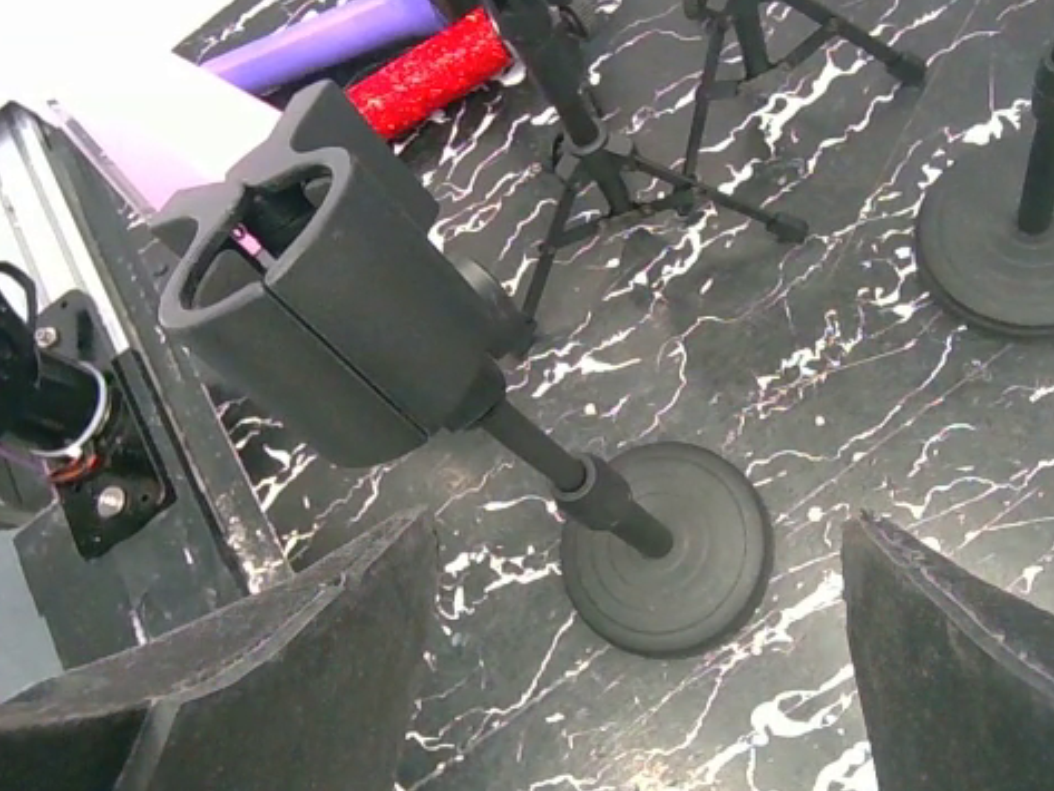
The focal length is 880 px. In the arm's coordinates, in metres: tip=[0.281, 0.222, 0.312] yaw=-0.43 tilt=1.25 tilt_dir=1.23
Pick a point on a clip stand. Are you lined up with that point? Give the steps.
Clip stand: at (333, 306)
Where the gripper would land if lowered vertically: (798, 674)
Error right in the picture ≈ -0.040 m
Error up in the picture ≈ 0.030 m
Picture right, in the arm's axes = (cos(yaw), sin(yaw)) = (cos(-0.43), sin(-0.43)) = (0.909, -0.417)
Picture up, in the arm's axes = (-sin(yaw), cos(yaw)) = (0.417, 0.909)
Move = error right × picture right + error up × picture up = -0.040 × (0.909, -0.417) + 0.030 × (0.417, 0.909) = (-0.024, 0.044) m
Goal = tip + move = (0.281, 0.222) + (-0.024, 0.044) = (0.257, 0.266) m
Distance to move = √((-0.024)² + 0.044²) = 0.050 m
Lined up (within 0.02 m)? 0.050 ≥ 0.02, so no
